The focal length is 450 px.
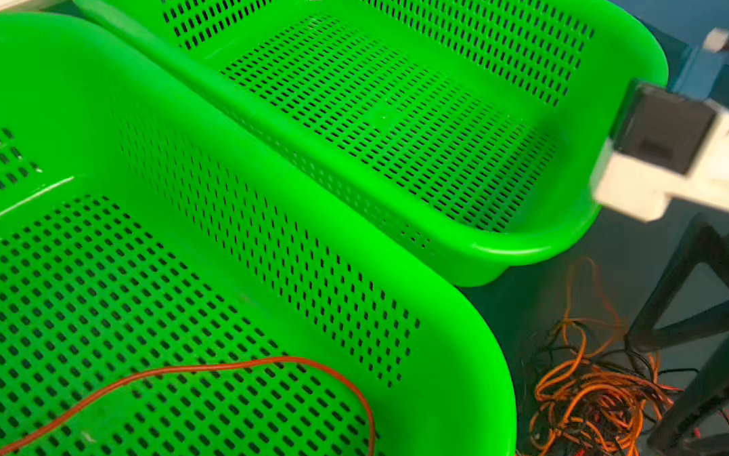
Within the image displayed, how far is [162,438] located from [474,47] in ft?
1.22

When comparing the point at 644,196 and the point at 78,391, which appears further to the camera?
the point at 78,391

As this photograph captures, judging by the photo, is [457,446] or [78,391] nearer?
[457,446]

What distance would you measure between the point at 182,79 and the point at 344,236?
134mm

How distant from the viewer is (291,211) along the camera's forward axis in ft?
0.76

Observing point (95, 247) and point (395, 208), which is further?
point (95, 247)

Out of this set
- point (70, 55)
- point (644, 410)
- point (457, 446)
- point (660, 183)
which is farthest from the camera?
point (70, 55)

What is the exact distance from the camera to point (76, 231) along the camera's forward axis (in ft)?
1.10

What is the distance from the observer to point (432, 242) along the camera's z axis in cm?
23.9

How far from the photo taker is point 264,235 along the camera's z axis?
260 millimetres

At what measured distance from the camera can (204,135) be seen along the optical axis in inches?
9.95

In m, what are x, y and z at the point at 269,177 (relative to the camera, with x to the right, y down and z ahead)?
(-0.044, -0.022, 0.234)

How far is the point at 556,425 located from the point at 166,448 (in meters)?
0.22

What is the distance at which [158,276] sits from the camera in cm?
31.2

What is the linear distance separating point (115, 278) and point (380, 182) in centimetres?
18.6

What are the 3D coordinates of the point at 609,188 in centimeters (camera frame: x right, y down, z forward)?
(10.1, -1.5, 17.3)

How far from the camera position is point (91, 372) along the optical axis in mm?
279

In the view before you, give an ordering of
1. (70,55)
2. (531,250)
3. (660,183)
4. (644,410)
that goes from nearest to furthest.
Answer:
(660,183), (531,250), (644,410), (70,55)

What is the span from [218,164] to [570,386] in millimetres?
241

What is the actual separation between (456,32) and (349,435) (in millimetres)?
344

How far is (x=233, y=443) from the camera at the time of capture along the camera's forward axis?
25.5 cm

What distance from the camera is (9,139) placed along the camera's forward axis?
32.1cm

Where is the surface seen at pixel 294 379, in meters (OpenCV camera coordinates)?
(-0.039, 0.085, 0.278)
